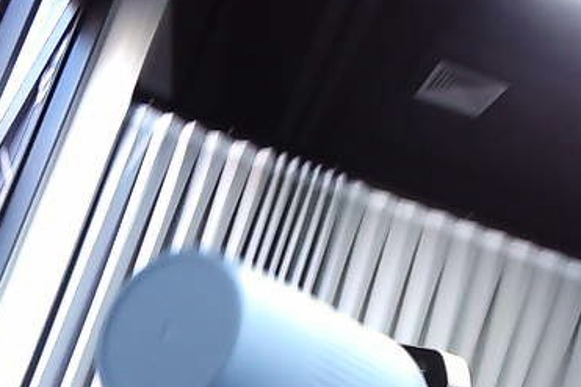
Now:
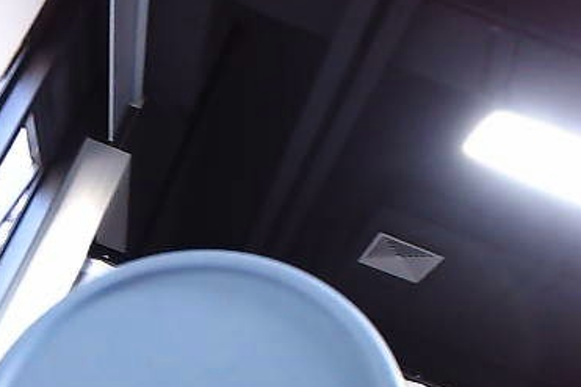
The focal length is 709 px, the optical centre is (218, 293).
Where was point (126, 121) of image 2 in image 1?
out of view
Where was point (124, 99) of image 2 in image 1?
out of view
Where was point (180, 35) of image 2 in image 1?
out of view
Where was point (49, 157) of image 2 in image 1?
out of view
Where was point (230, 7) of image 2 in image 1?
out of view
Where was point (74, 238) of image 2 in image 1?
[118, 83]
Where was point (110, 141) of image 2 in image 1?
out of view
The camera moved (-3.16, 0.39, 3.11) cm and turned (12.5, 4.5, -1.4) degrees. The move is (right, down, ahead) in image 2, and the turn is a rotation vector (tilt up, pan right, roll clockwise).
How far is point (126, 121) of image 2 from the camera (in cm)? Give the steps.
In image 1: out of view, so can't triangulate
Depth ≈ 317.6 cm
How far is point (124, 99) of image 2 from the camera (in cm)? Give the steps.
In image 1: out of view, so can't triangulate
Depth ≈ 310.3 cm
